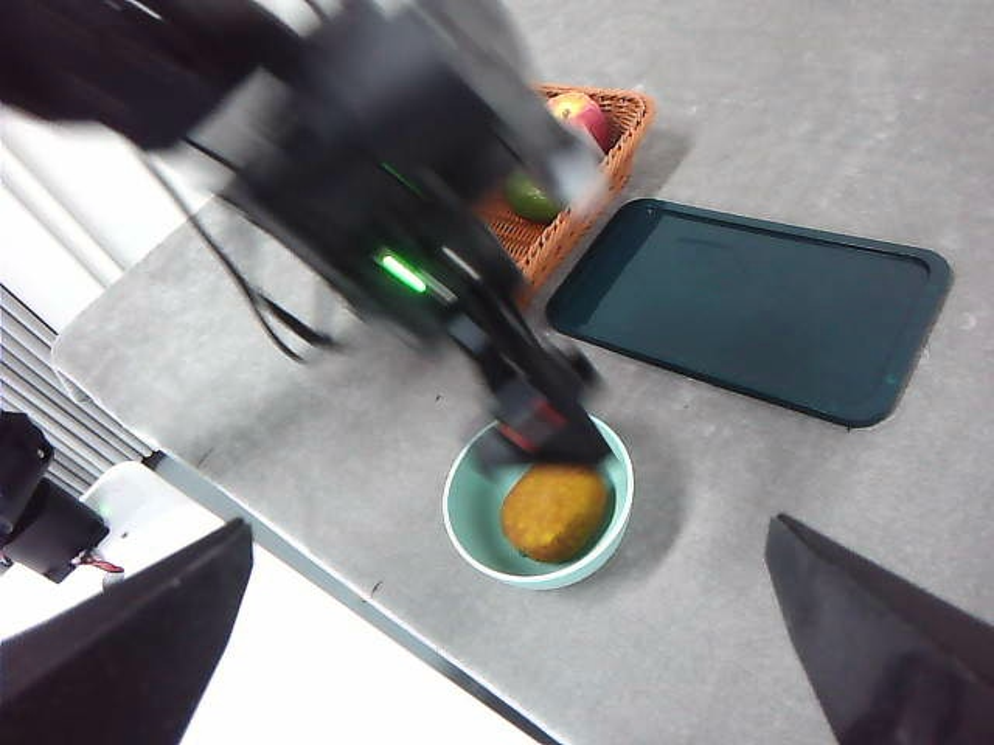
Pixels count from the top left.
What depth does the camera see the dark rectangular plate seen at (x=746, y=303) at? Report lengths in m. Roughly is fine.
0.53
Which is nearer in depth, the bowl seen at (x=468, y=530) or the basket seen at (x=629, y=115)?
bowl
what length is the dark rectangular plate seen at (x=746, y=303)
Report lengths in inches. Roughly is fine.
11
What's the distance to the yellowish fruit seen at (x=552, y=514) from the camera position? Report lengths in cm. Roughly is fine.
42
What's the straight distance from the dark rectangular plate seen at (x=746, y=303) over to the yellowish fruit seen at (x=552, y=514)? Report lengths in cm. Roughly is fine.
23
